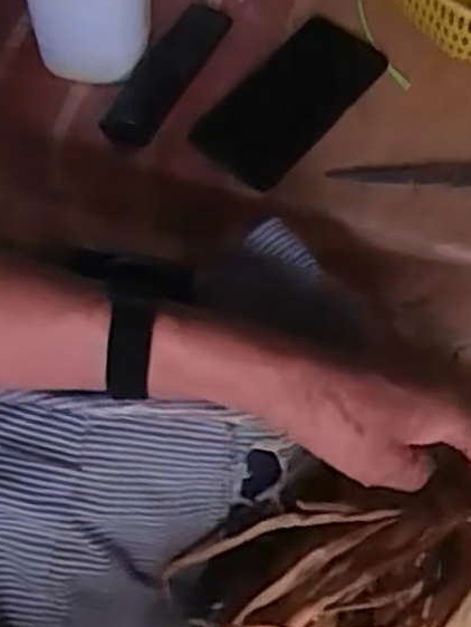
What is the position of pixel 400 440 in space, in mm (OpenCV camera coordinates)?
(84, 65, 446)

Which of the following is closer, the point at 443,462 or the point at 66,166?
the point at 443,462

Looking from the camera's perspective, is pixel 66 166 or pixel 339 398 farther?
pixel 66 166

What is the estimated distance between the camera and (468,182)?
2.070 feet

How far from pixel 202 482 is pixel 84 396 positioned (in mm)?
84

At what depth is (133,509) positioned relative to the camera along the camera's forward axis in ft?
1.624

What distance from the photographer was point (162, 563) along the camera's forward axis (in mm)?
522

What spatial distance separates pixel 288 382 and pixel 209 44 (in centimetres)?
34.4

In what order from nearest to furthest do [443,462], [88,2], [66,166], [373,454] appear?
[373,454], [443,462], [88,2], [66,166]

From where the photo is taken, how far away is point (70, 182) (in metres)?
0.688

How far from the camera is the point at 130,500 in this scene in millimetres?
494

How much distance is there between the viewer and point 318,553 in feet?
1.507

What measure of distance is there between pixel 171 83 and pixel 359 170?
0.518 feet

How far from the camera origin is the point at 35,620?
49.8cm

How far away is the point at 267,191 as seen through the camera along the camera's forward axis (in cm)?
62.1

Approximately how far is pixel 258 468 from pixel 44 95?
0.339m

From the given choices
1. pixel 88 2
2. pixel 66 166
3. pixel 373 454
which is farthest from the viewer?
pixel 66 166

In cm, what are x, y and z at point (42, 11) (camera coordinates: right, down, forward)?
(-13.8, -21.7, 62.6)

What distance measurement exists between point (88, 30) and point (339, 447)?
0.365 m

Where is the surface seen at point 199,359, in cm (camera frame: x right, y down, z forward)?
(-1.8, 2.3, 43.8)

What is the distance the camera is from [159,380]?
1.478 ft

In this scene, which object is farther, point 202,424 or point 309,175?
point 309,175

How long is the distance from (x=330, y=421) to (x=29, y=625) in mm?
212
